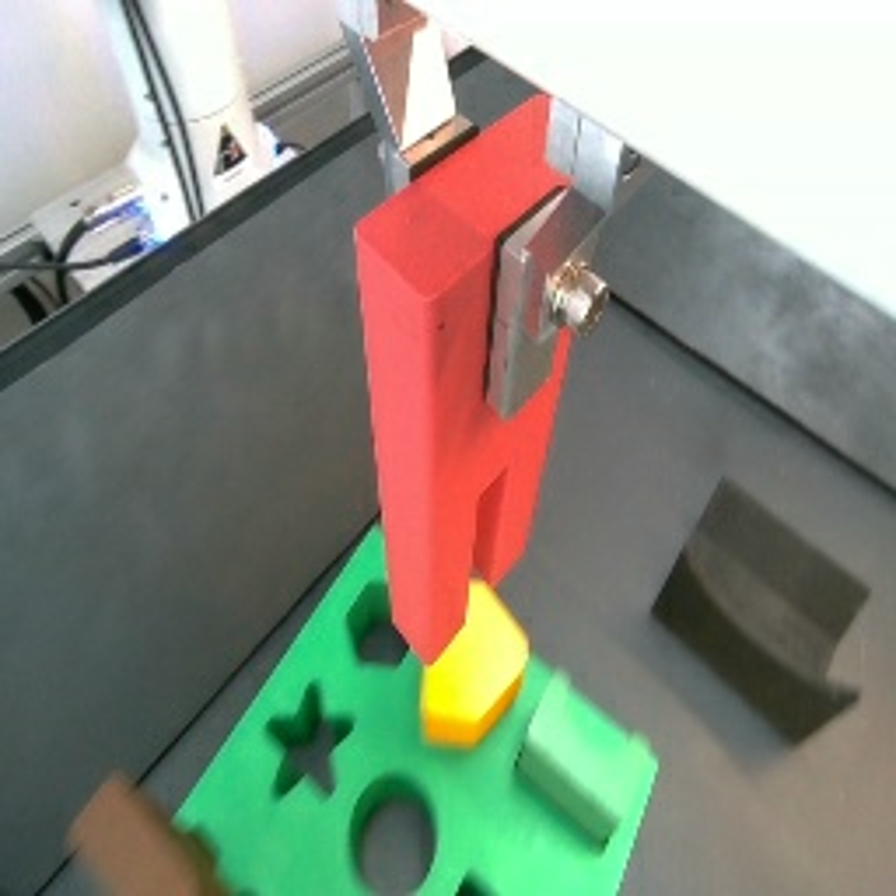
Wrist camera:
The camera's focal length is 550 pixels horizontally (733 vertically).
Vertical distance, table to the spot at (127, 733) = 2.2 cm
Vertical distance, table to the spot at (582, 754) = 9.9 cm
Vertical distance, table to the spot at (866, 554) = 0.0 cm
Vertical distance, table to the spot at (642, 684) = 0.0 cm
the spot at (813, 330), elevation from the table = 5.5 cm
